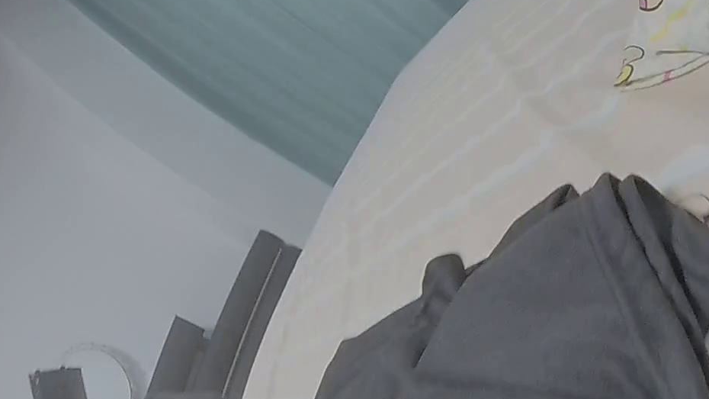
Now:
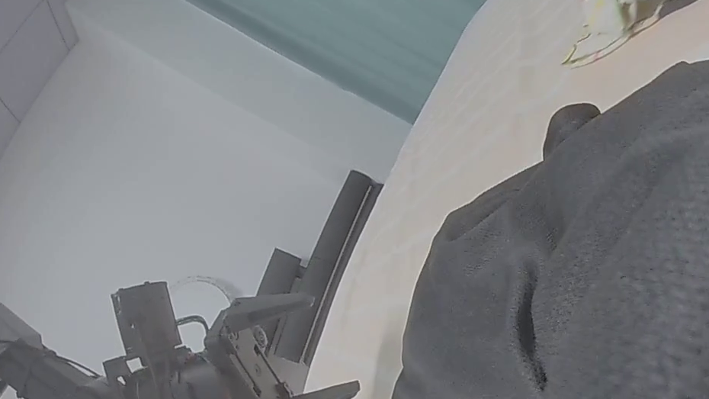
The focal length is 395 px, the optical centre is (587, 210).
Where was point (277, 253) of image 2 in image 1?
[178, 322]
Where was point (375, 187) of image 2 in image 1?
[289, 250]
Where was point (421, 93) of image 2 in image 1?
[343, 148]
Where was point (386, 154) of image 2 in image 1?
[304, 214]
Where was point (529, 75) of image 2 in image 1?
[536, 108]
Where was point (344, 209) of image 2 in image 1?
[251, 275]
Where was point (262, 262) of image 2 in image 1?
[163, 332]
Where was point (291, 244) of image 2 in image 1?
[194, 314]
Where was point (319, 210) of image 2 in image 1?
[225, 274]
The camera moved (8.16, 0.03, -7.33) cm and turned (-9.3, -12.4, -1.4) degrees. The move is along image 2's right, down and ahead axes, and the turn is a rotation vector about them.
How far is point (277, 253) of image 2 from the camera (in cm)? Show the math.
Same point in image 1: (178, 322)
Lens distortion: too large to triangulate
Depth: about 192.1 cm
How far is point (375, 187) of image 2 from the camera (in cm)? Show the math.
Same point in image 1: (289, 250)
Lens distortion: too large to triangulate
Depth: about 233.3 cm
